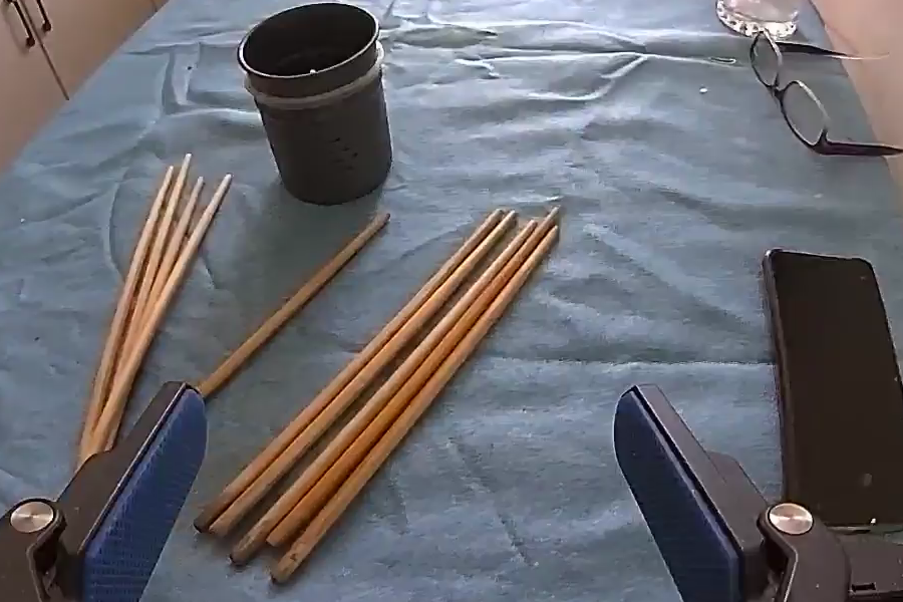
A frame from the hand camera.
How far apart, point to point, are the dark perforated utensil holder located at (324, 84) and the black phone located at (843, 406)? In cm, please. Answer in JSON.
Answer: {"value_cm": 31.2}
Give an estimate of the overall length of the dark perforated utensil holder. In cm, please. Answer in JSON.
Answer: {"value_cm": 12.4}
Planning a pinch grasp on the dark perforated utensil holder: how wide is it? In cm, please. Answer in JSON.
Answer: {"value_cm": 7.1}
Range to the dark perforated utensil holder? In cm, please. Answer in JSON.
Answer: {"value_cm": 31.6}
